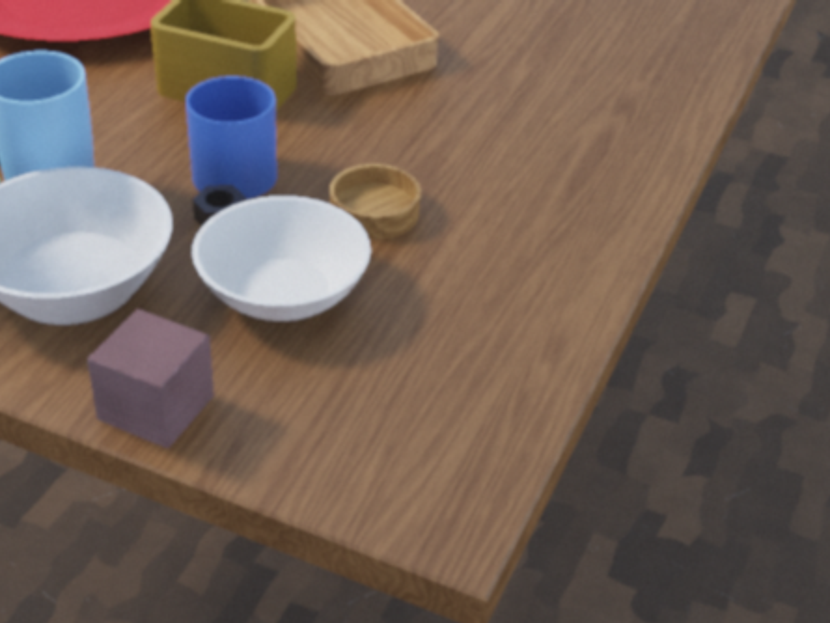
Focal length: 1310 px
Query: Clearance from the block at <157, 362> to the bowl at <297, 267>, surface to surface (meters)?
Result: 0.048 m
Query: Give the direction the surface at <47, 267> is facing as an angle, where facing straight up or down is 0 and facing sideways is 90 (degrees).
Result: 0 deg
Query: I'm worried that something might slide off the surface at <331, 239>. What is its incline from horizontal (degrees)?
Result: 55 deg
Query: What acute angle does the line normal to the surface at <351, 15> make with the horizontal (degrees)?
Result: 90 deg
